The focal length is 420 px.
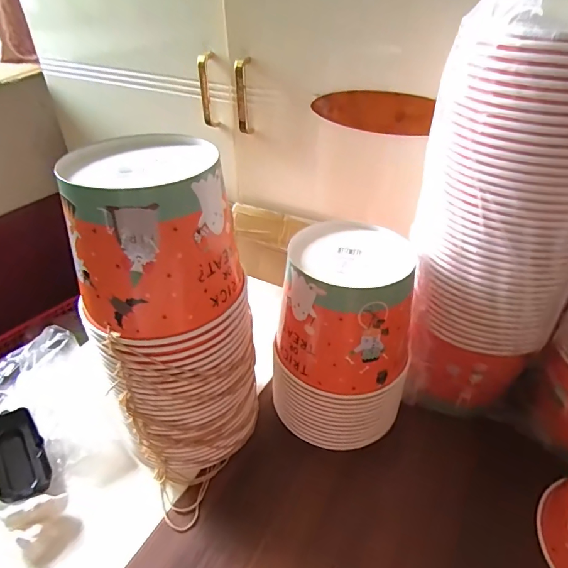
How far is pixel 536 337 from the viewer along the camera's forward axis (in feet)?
1.411

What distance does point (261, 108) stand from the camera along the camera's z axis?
63.5cm

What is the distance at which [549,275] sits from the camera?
0.385m

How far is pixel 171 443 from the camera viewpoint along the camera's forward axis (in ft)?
1.428

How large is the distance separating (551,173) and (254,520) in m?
0.425

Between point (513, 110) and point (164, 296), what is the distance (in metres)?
0.309

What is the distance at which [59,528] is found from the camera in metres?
0.427

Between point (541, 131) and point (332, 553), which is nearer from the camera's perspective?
point (541, 131)

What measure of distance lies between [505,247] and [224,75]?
0.474 metres

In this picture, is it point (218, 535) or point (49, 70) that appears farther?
point (49, 70)

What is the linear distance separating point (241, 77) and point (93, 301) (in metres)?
0.389

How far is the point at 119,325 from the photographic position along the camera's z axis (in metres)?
0.363

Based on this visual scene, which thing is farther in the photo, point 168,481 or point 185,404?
point 168,481

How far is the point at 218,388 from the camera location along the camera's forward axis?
1.419 feet

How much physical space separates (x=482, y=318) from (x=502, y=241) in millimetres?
90

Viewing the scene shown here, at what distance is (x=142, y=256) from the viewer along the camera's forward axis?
0.329m

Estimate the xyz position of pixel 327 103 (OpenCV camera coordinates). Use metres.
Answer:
(0.058, -0.237, 0.557)

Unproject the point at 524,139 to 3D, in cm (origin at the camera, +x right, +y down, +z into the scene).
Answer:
(18.5, -11.1, 32.5)

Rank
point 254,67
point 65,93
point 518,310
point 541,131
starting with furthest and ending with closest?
point 65,93
point 254,67
point 518,310
point 541,131

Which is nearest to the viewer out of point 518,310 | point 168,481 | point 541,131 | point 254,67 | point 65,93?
point 541,131

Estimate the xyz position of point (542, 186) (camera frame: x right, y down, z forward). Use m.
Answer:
(0.205, -0.077, 0.335)

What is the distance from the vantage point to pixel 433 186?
421 millimetres

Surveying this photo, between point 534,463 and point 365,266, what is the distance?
0.274m
